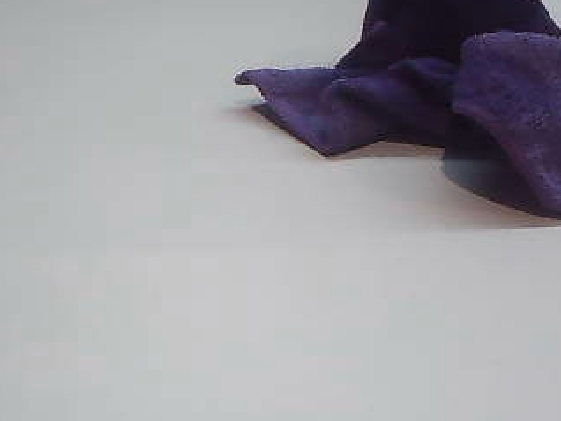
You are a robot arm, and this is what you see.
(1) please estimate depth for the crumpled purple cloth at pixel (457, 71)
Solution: 39.8 cm
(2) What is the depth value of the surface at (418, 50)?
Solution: 44.3 cm
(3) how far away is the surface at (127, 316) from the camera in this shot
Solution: 30.1 cm
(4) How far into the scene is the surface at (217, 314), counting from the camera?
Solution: 30.4 cm
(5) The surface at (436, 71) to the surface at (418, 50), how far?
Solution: 5.0 cm
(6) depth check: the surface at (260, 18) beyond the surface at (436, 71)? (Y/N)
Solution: Y
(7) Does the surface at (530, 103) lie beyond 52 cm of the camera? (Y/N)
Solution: N
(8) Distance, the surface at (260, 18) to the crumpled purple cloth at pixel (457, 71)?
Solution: 19.3 cm
